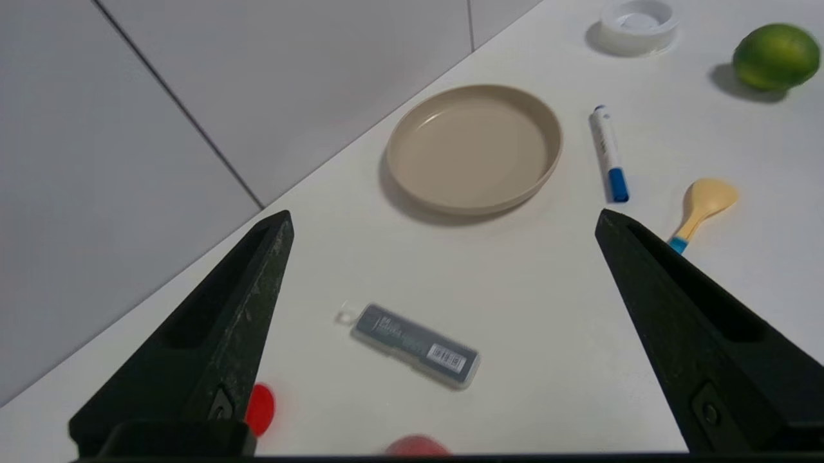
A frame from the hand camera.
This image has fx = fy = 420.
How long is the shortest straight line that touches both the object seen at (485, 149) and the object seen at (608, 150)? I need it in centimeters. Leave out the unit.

4.3

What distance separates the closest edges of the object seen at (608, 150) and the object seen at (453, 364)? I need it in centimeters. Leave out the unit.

22.3

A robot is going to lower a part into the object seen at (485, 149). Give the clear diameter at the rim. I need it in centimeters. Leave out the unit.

20.2

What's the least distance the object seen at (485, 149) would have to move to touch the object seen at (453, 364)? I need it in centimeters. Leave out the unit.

12.8

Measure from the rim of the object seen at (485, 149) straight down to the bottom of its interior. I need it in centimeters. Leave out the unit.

2.2

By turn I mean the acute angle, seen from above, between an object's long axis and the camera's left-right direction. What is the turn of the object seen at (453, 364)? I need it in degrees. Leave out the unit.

29

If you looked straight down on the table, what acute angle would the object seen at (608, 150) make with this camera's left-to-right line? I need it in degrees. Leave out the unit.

84

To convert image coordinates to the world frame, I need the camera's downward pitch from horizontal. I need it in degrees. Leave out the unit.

54

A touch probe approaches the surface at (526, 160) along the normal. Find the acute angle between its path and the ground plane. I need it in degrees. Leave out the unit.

85

